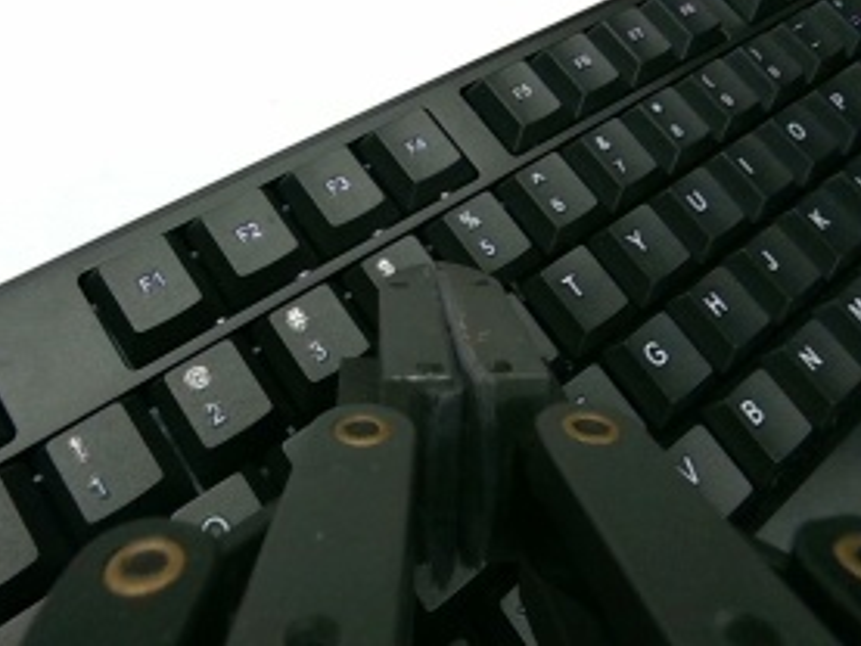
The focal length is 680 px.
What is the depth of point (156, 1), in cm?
16.7
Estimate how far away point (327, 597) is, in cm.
5.0
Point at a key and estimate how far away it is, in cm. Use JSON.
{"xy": [250, 246], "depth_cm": 11.7}
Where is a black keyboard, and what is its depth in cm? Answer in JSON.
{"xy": [728, 166], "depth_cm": 14.8}
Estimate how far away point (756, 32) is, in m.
0.173
